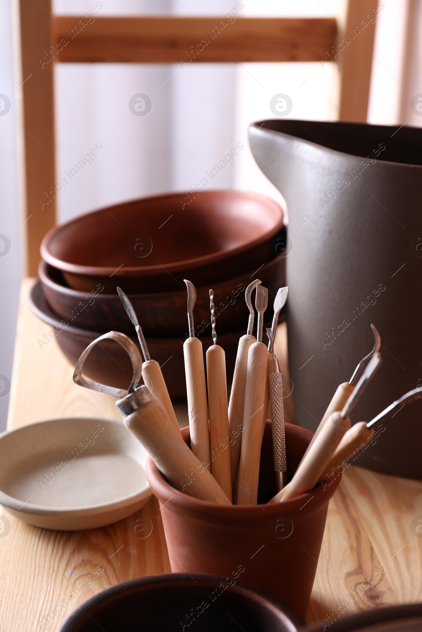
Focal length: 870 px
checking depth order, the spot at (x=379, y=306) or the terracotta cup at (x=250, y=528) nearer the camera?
the terracotta cup at (x=250, y=528)

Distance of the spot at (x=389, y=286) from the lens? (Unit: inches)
21.0 inches

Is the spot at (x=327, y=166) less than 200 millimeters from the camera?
no

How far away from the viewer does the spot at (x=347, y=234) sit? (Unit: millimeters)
541 millimeters

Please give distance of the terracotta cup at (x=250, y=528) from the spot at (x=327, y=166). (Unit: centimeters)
24.3 centimeters

